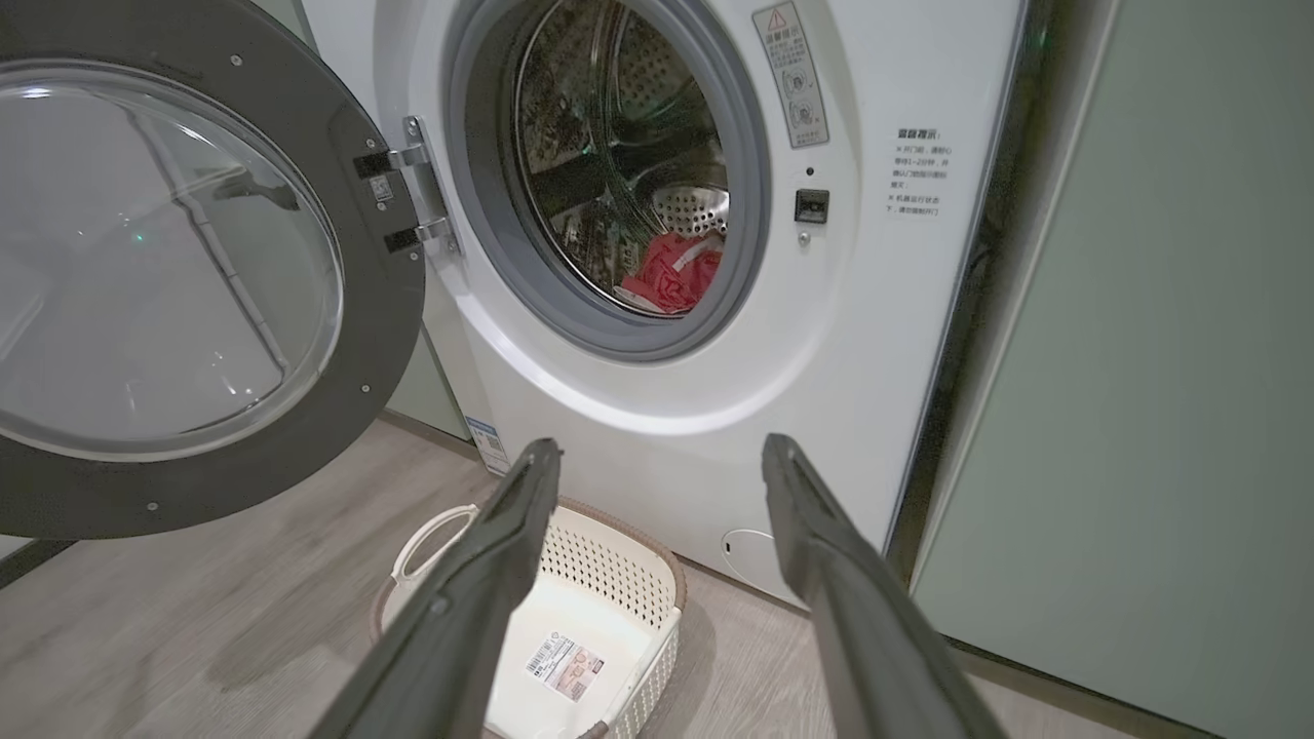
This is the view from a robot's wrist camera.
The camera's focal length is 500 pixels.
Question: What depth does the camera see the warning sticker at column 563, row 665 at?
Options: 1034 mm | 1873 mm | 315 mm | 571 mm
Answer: 571 mm

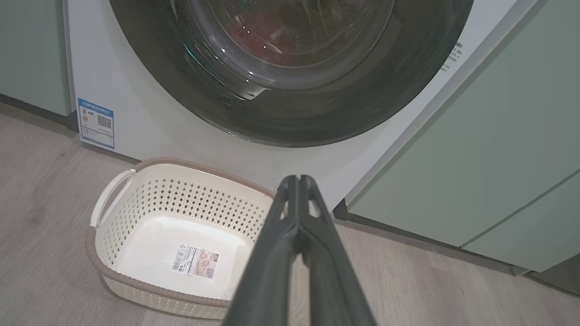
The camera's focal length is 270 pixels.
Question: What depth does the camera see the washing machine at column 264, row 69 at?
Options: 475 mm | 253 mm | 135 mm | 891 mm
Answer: 475 mm

